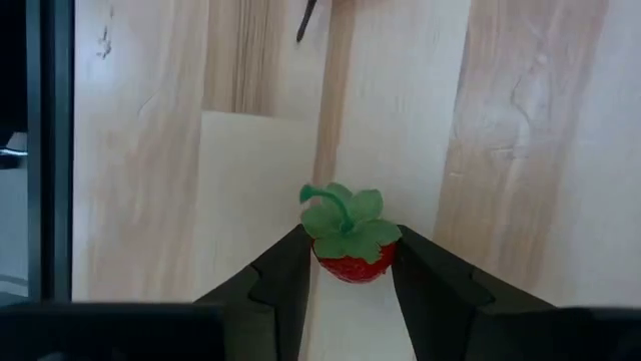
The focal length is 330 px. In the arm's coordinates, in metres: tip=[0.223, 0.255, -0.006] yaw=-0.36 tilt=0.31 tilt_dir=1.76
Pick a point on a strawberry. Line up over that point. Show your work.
Strawberry: at (350, 247)
Where the gripper would land: (352, 238)
Gap right in the image ≈ 0.000 m
Gap up in the image ≈ 0.000 m
Image right, in the arm's axes = (cos(yaw), sin(yaw)) = (cos(-0.36), sin(-0.36)) = (0.936, -0.352)
Image up, in the arm's axes = (-sin(yaw), cos(yaw)) = (0.352, 0.936)
Move = gap right × image right + gap up × image up = 0.000 × (0.936, -0.352) + 0.000 × (0.352, 0.936) = (0.000, 0.000) m
Goal = tip + move = (0.223, 0.255) + (0.000, 0.000) = (0.223, 0.255) m
Distance to move = √(0.000² + 0.000²) = 0.000 m
Lined up before the move (within 0.02 m)? 0.000 < 0.02, so yes
